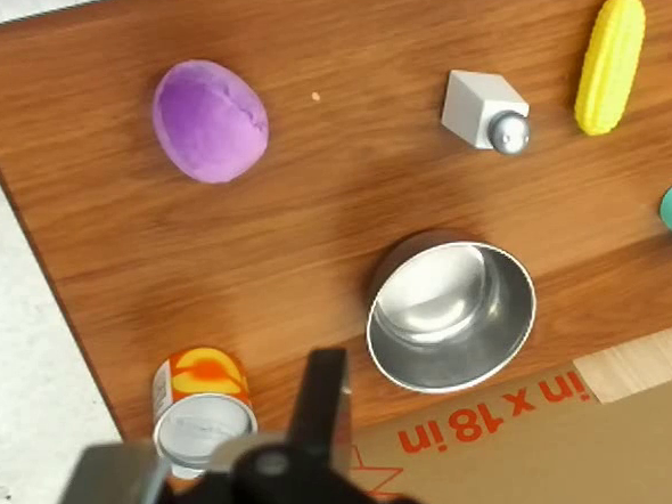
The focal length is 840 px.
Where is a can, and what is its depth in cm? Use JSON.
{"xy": [199, 384], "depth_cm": 53.8}
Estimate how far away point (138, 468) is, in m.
0.11
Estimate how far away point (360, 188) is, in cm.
54.2
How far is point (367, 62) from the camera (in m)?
0.50
